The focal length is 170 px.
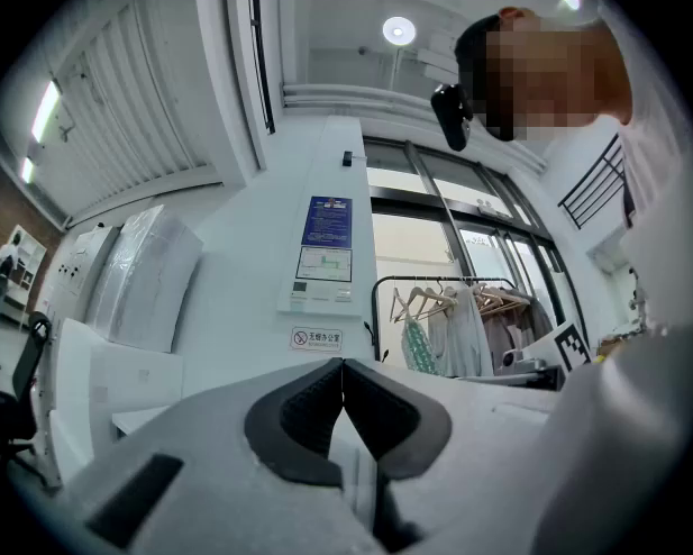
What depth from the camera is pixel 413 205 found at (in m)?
1.701

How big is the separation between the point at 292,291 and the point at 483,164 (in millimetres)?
4876

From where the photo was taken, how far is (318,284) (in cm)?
87.1

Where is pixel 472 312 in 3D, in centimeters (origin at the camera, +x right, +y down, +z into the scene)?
(54.7, 15.4, 63.6)

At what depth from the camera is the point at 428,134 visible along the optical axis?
2.594 m

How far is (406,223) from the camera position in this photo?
1724mm

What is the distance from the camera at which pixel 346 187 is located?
50.35 inches

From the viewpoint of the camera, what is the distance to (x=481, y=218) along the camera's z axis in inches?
69.30

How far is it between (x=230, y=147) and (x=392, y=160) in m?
2.626

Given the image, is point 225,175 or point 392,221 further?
point 392,221

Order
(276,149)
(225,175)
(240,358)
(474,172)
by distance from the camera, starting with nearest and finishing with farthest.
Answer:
1. (240,358)
2. (225,175)
3. (276,149)
4. (474,172)

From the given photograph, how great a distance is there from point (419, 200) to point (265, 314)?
6.046ft

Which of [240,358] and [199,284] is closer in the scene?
[240,358]

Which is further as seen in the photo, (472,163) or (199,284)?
(472,163)

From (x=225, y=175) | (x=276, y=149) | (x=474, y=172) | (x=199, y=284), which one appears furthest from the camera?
(x=474, y=172)

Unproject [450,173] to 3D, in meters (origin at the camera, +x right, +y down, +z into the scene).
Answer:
(2.010, -1.989, 2.669)

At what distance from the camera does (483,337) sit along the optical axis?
56.3 centimetres

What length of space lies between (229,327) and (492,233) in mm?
2885

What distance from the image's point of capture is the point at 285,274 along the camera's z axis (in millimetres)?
885

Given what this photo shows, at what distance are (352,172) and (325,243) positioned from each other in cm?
86.6

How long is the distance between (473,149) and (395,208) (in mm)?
3181

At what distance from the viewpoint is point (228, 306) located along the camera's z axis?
804 mm

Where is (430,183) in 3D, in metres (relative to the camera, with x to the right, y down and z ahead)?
(1.138, -1.262, 1.988)
